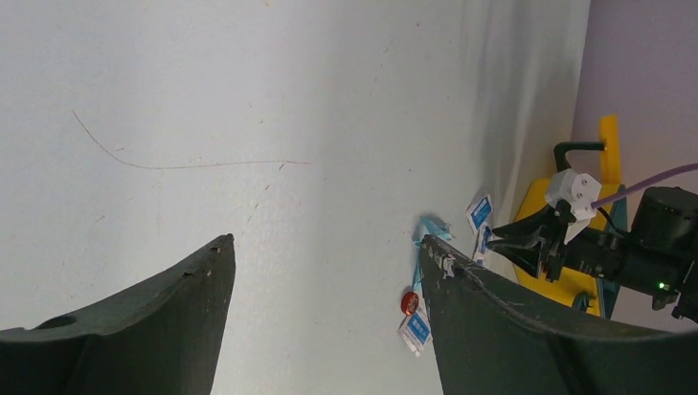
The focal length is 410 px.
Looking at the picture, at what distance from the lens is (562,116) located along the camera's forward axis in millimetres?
783

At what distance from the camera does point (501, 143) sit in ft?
1.96

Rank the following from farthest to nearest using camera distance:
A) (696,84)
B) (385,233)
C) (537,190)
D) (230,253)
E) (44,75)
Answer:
(696,84), (537,190), (385,233), (44,75), (230,253)

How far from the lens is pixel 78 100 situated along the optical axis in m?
0.20

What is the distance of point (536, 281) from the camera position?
685mm

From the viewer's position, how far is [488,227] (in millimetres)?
601

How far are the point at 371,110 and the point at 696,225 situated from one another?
347 mm

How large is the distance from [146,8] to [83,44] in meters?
0.04

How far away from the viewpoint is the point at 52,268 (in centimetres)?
20.5

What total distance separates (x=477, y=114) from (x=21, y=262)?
19.13 inches

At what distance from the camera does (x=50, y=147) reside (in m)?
0.20

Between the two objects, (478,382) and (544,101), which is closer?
(478,382)

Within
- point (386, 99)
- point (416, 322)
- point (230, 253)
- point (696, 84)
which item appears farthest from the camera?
point (696, 84)

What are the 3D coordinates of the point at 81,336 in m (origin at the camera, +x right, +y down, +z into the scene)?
(-0.039, 0.020, 0.059)

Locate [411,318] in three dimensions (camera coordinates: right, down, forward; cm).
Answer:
(7.1, 13.8, 47.7)

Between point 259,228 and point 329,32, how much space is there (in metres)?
0.16

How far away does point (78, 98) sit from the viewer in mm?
202

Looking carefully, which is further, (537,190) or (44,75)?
(537,190)

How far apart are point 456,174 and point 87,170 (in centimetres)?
40.2

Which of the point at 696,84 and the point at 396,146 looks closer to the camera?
the point at 396,146

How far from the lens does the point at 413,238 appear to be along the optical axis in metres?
0.46

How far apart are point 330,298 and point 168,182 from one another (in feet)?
0.61

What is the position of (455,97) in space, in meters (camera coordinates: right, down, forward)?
(0.123, -0.117, 0.482)
